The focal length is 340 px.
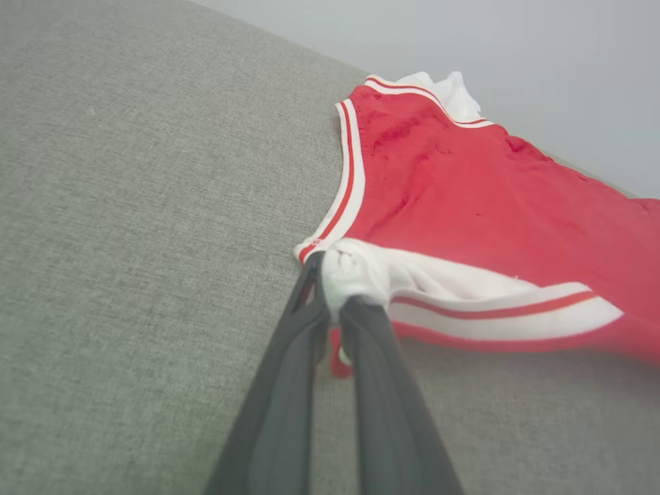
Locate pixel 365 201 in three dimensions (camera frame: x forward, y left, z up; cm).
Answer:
(21.0, -2.2, 2.9)

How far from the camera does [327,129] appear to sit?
0.25m

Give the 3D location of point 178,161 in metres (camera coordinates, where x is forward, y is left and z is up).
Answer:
(0.185, 0.083, 0.048)

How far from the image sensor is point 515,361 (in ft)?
0.59

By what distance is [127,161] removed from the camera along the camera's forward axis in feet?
0.57

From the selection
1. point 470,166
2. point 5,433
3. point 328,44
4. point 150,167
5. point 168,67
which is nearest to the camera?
point 5,433

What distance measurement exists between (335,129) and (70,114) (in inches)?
6.51

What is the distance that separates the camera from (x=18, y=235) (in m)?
0.14

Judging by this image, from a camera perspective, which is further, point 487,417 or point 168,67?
point 168,67

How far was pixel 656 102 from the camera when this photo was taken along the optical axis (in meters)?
0.53

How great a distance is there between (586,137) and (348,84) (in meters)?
0.55

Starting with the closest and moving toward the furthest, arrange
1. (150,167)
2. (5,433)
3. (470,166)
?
1. (5,433)
2. (150,167)
3. (470,166)

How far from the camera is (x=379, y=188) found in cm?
22.2

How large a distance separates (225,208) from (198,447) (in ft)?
0.35

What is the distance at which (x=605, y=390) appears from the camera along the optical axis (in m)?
0.19

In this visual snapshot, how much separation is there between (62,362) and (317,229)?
0.12 meters

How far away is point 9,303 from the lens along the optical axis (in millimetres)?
123

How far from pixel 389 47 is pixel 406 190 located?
42.4cm

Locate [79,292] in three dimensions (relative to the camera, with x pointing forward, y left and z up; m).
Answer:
(0.132, 0.097, -0.017)

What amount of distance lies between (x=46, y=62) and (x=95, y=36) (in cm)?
5.1

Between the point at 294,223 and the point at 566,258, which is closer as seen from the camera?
the point at 294,223

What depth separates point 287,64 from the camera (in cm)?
30.7
